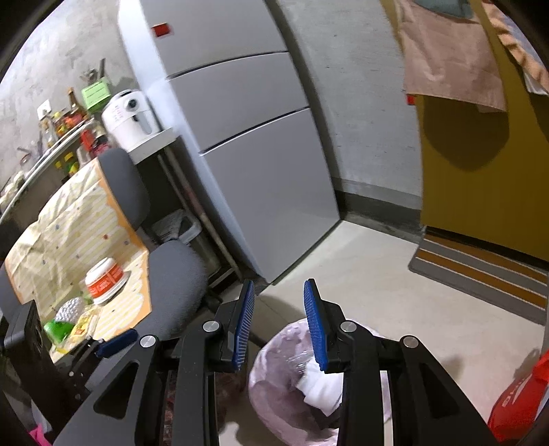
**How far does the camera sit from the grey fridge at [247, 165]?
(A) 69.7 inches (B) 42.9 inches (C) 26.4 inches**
C

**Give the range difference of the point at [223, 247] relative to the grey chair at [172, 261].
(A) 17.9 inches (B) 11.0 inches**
A

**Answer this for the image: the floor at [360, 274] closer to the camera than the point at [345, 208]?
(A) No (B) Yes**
B

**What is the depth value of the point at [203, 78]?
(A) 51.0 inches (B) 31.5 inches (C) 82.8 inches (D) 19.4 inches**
D

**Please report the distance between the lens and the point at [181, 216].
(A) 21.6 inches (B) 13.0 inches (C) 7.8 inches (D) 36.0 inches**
D

